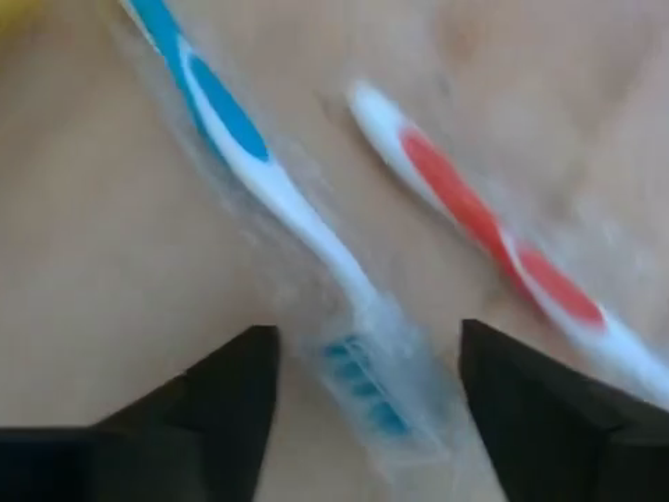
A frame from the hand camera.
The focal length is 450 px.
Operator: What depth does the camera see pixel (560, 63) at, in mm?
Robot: 112 millimetres
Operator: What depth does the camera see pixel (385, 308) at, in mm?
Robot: 103 millimetres
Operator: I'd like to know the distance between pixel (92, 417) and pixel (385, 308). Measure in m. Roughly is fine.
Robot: 0.07 metres
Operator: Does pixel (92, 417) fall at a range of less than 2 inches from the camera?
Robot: no
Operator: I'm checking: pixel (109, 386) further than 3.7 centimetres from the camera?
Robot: yes
